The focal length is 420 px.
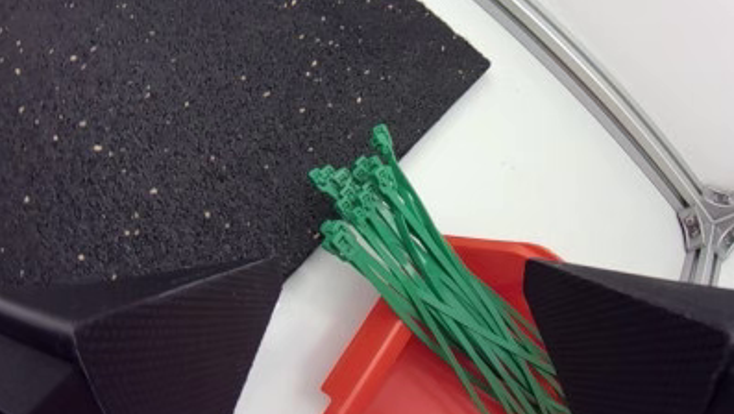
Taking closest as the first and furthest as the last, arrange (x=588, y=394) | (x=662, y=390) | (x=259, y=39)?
(x=662, y=390) → (x=588, y=394) → (x=259, y=39)

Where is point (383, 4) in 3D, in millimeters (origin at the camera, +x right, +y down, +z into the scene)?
(14, -199, 381)

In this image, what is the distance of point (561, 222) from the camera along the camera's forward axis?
38.2cm

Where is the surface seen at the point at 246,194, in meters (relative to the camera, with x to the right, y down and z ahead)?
(-0.086, -0.007, 0.292)

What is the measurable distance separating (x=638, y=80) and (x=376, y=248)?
40.2 centimetres

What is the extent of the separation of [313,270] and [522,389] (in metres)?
0.18

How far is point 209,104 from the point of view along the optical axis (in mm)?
302

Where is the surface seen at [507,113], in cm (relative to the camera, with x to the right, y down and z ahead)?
(14.2, -9.3, 40.2)

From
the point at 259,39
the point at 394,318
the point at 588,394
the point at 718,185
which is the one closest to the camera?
the point at 588,394

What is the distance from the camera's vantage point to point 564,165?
40.5 cm

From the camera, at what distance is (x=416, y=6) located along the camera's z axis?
0.39 meters

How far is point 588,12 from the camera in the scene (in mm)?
400

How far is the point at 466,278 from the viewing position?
0.25 m

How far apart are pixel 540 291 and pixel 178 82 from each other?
0.995 ft

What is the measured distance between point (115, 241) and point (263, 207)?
112mm

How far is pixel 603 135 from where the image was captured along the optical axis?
17.42 inches

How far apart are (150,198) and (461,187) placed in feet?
0.82

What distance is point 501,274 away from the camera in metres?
0.24

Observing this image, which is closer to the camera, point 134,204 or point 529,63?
point 134,204

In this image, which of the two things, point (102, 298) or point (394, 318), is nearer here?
point (102, 298)

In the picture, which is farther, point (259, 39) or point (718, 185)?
point (718, 185)

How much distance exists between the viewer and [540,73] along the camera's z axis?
44.0 cm

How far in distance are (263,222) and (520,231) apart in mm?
223
